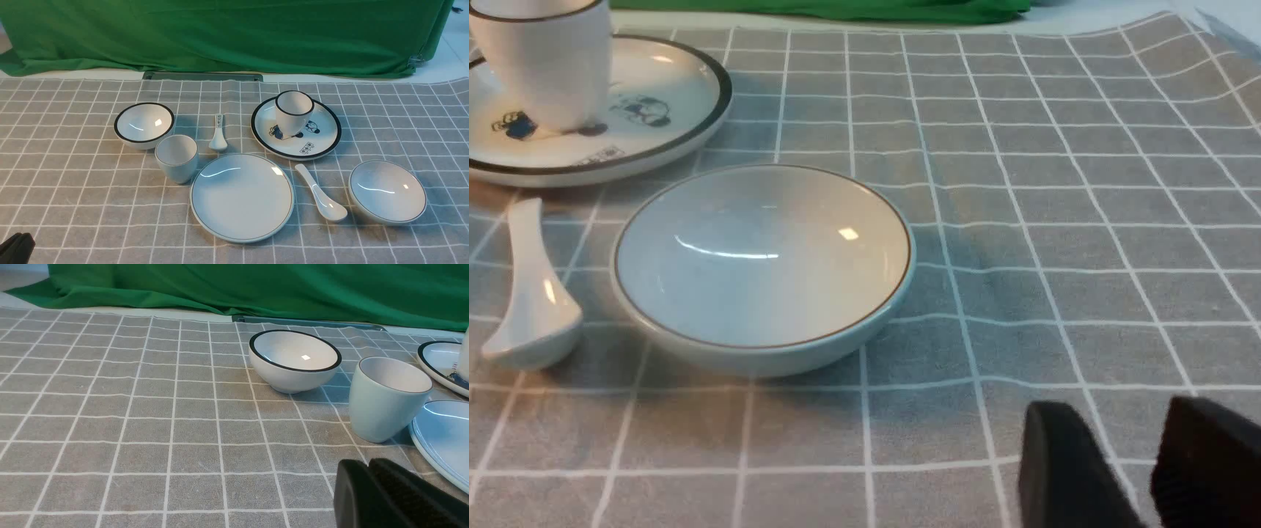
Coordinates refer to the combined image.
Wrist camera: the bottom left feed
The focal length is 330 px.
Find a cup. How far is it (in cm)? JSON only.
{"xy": [388, 400], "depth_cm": 31.7}
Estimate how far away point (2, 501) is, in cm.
25.2
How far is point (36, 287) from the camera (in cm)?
58.7
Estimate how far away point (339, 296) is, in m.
0.63
